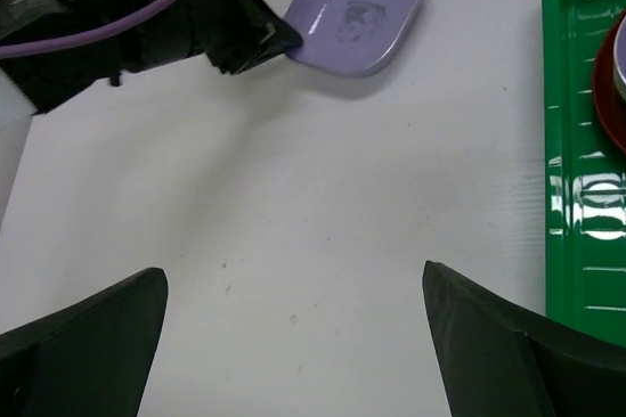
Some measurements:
How far must I push the gripper forward so the fingertips line up with the green plastic bin seen at (x=608, y=207)? No need to be exact. Reply in plain English.
For the fingertips to be even with the green plastic bin seen at (x=608, y=207), the arm must advance 0.12 m.
How far ahead of the fingertips, in the direction they point, is the red plate seen at (x=625, y=128)? No need to be exact. Reply in plain English.
Projected onto the approach axis, the distance from the fingertips to the red plate seen at (x=625, y=128) comes to 0.16 m.
which way to nudge the arm for the red plate seen at (x=625, y=128), left or right
Reply in plain English.
The side of the gripper that the red plate seen at (x=625, y=128) is on is the right.
How far must the arm move sideways so the gripper is aligned with the green plastic bin seen at (x=608, y=207)? No need to be exact. Reply in plain English.
The lateral move that lines the hand up with the green plastic bin seen at (x=608, y=207) is 0.22 m to the right.
